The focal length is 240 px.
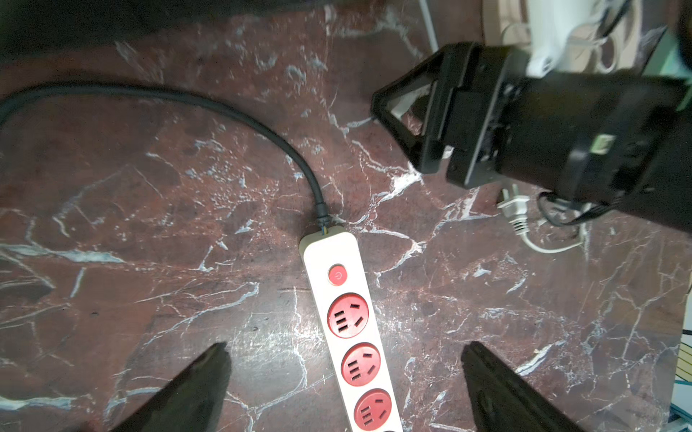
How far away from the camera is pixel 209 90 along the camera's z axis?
0.178 meters

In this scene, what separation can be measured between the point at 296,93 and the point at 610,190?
0.197m

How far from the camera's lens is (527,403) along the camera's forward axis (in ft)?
0.198

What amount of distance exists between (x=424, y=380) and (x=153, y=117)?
0.327 m

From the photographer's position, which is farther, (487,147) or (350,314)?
(350,314)

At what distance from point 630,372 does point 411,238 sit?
0.442 m

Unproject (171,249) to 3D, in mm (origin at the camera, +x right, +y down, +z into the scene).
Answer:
(-128, 24, 178)

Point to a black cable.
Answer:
(224, 108)

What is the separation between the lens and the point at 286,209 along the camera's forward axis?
7.73 inches

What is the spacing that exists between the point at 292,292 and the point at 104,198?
14.4 cm

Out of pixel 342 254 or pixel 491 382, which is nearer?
pixel 491 382

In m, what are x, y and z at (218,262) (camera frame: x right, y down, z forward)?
(-0.098, 0.034, 0.188)

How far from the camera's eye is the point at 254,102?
187 mm

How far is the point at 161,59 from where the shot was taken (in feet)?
0.549

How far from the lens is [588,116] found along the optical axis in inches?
4.28

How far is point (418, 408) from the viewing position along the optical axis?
26.1 centimetres

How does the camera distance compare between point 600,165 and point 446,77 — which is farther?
point 446,77

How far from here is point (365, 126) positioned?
210 millimetres
